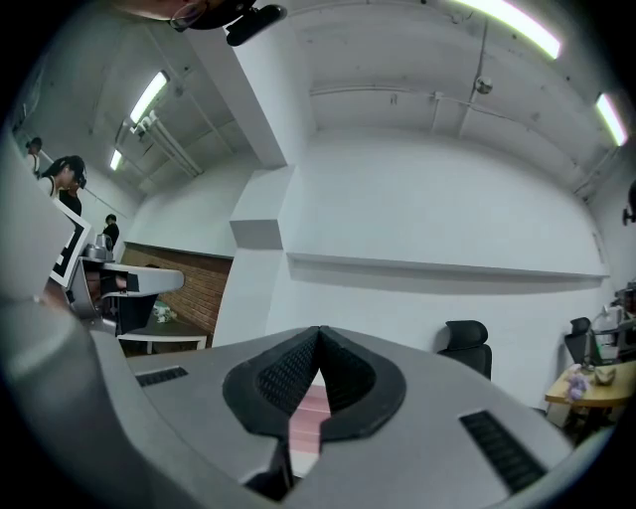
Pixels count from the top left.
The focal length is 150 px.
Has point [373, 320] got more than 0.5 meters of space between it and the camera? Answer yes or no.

Yes

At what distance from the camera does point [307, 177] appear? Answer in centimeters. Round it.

I'd estimate 124 centimeters.

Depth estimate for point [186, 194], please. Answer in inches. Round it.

Maybe 74 inches.

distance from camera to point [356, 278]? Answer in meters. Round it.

Close to 0.98 meters.

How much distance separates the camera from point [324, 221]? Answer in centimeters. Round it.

Around 102 centimeters.

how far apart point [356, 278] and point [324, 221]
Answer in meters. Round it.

About 0.45 meters, straight-line.

